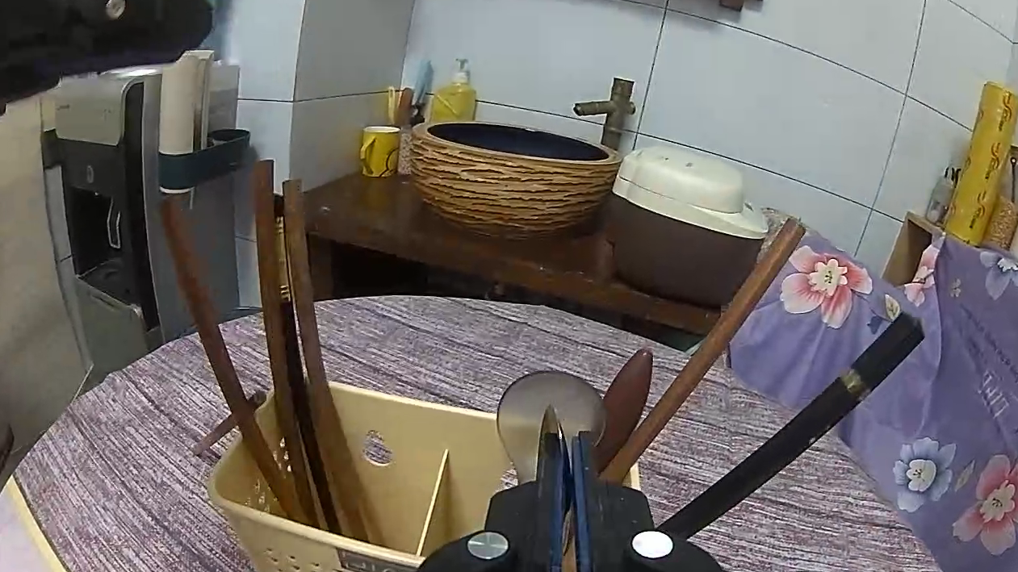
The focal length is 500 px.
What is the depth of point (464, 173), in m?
0.72
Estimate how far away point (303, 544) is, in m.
0.13
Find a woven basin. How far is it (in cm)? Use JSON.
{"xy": [507, 181], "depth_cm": 71.9}
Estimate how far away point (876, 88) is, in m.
0.89
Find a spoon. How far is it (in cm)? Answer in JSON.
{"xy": [579, 407], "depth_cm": 15.8}
